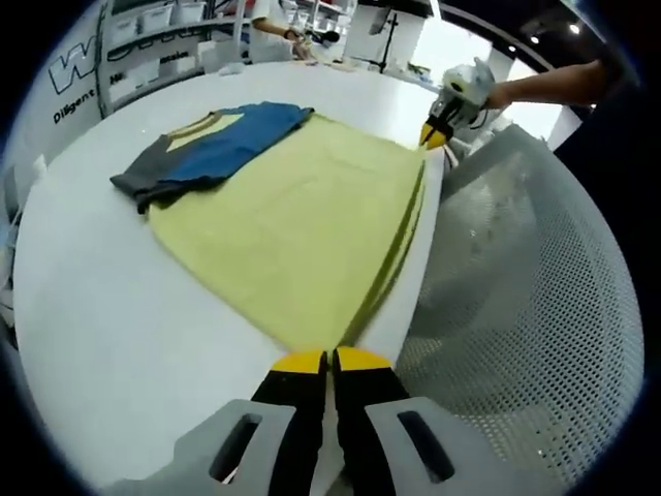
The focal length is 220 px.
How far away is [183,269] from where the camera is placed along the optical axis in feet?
0.48

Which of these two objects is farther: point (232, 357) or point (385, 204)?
point (385, 204)

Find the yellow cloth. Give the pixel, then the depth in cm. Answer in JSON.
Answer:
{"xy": [284, 223], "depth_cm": 19.5}

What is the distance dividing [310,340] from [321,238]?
90 millimetres

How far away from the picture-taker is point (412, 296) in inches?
6.92

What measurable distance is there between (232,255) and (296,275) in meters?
0.06

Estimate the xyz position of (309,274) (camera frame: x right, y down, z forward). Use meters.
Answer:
(-0.020, 0.021, 0.168)

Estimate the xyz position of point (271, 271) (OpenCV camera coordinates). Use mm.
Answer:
(-49, 18, 164)

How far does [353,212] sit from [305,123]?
0.24 m

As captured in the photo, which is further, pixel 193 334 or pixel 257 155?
pixel 257 155

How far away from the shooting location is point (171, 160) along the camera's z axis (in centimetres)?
22.2

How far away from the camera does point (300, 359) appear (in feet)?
0.31

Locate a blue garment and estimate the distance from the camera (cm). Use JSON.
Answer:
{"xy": [212, 152], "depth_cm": 24.1}

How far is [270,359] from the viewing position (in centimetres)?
12.5

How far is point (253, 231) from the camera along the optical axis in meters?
0.18

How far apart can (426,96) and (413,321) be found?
1385mm

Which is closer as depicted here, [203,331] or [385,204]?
[203,331]

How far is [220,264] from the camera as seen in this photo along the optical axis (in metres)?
0.16

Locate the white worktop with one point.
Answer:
(92, 300)

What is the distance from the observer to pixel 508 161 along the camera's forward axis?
225 millimetres
